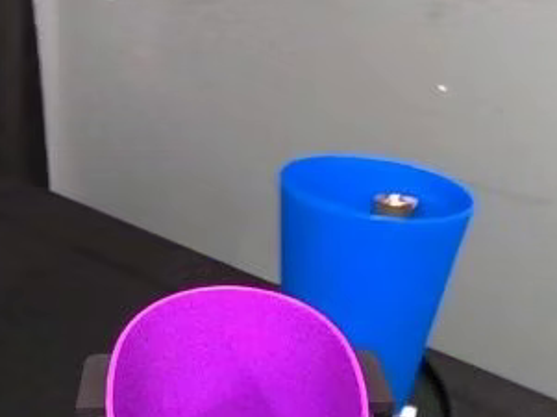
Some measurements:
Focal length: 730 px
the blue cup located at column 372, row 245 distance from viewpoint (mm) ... 215
